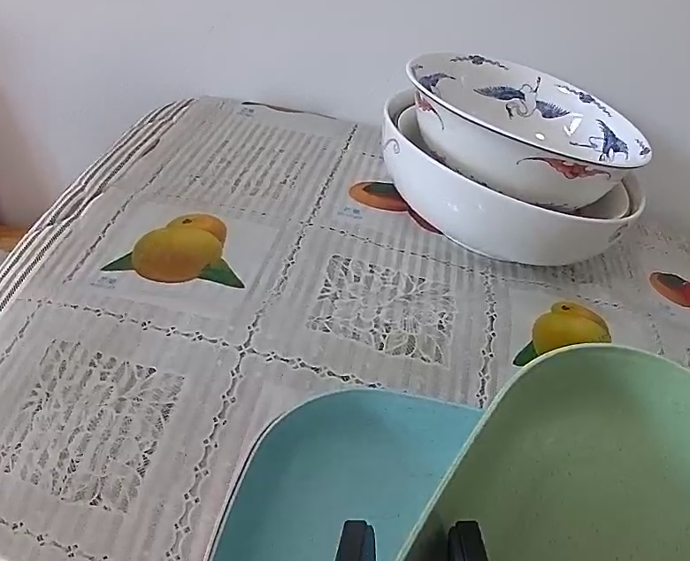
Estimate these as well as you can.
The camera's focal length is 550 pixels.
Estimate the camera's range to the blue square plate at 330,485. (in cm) 21.5 centimetres.
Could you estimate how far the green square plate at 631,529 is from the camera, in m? 0.128 metres.
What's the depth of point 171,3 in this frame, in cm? 45.4 centimetres.
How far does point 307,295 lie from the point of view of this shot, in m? 0.313 metres.
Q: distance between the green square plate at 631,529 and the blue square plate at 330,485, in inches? 4.9 inches.
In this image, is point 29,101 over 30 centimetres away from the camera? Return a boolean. True
